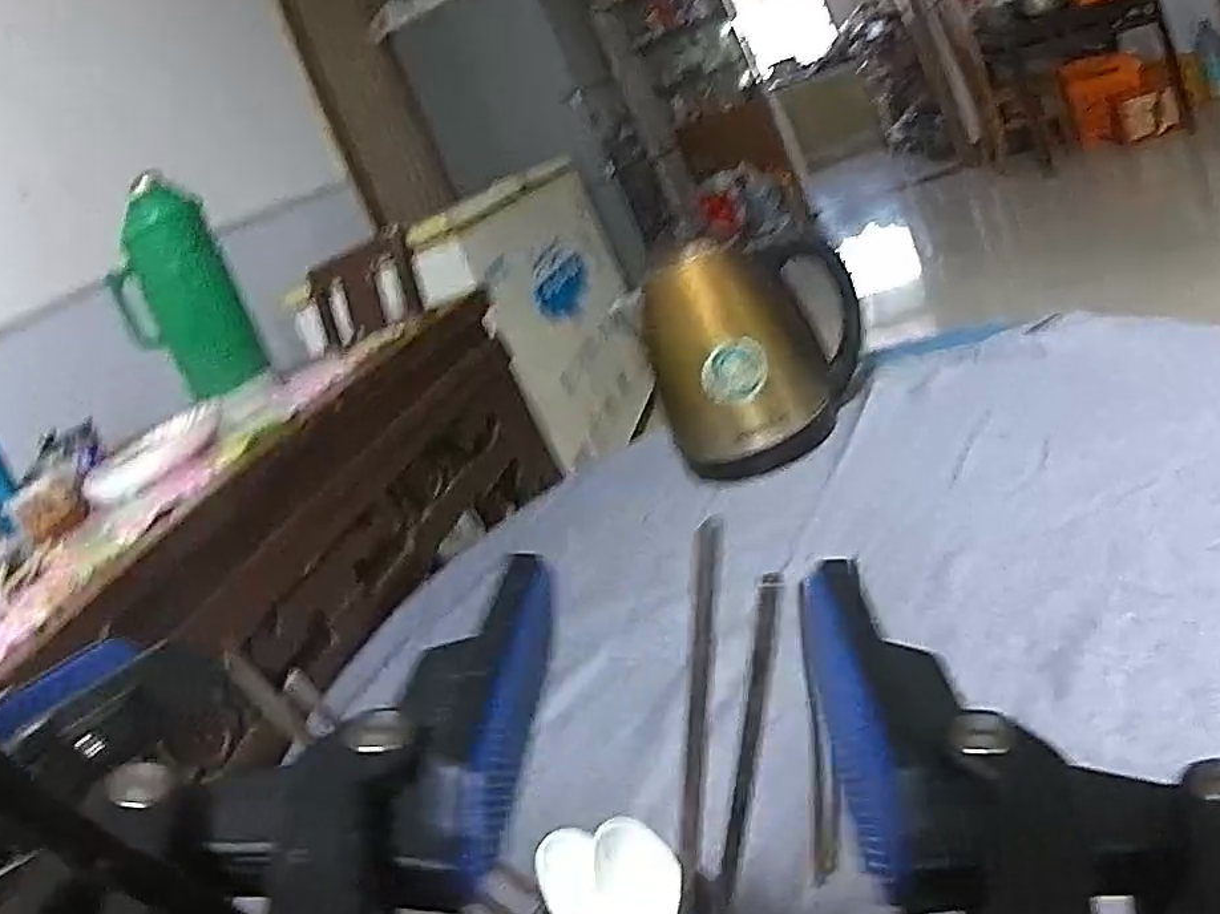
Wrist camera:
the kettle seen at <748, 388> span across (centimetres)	20.6
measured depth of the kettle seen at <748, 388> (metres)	0.702
